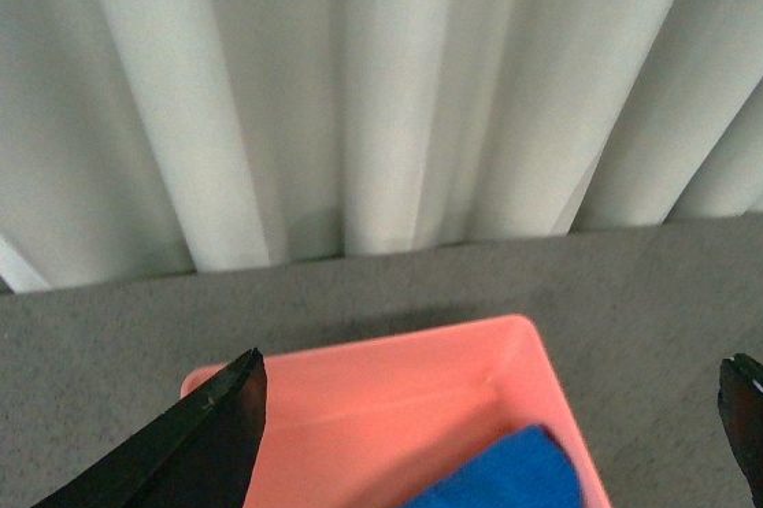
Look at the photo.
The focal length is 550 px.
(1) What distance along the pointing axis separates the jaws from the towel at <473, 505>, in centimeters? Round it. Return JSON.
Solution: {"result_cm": 15}
